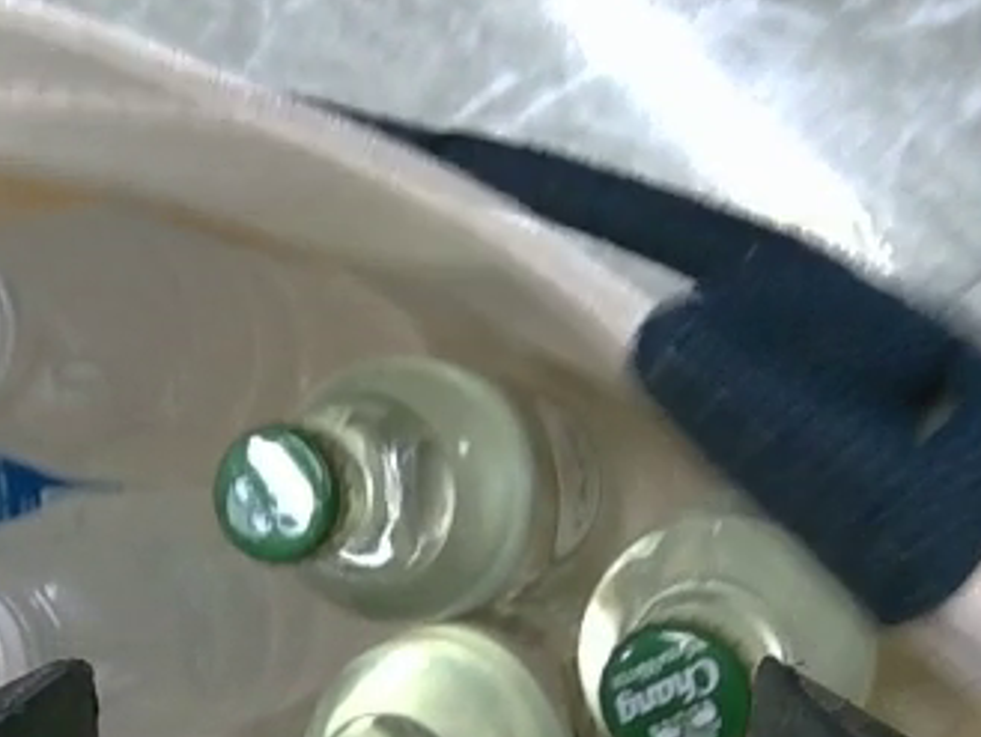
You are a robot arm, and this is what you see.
If a robot used the dark strap seen at (869, 428)'s position as its estimate of where the beverage bottle seen at (424, 490) is, which way would that estimate be off in the image, left or right?
a: left
b: right
b
Which way would a fan aimed from the dark strap seen at (869, 428) at the beverage bottle seen at (424, 490) push the air, right or left as seen by the camera?
a: right
b: left
b
Which would a lidar pulse from the camera bounce back from later: the dark strap seen at (869, 428) or the beverage bottle seen at (424, 490)?
a: the dark strap
b: the beverage bottle
b
Suppose we store range-from-camera for the dark strap seen at (869, 428) and the beverage bottle seen at (424, 490). Which gets the minimum of the two ranges, the dark strap seen at (869, 428) or the beverage bottle seen at (424, 490)?
a: the beverage bottle
b: the dark strap
b
